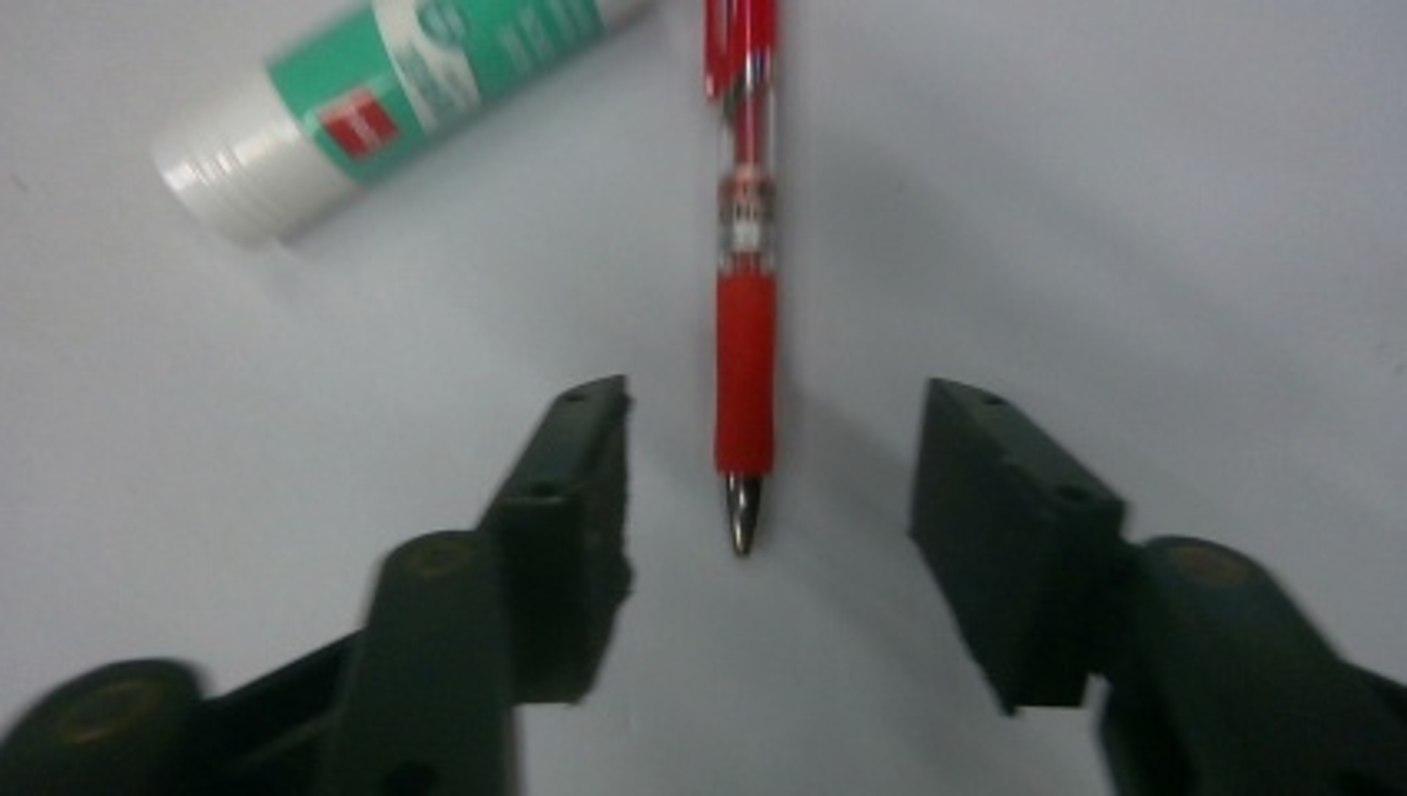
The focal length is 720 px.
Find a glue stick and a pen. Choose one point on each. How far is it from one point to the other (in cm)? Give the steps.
Glue stick: pixel (343, 107), depth: about 12.6 cm
Pen: pixel (748, 134), depth: about 14.2 cm
Gap across the image: about 7.2 cm
Depth gap = 14.2 - 12.6 = 1.6 cm
Distance = sqrt(gap across the image^2 + depth gap^2) = sqrt(7.2^2 + 1.6^2) = 7.4 cm
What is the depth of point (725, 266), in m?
0.141
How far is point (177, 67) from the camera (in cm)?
15.1
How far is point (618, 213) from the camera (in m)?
0.148
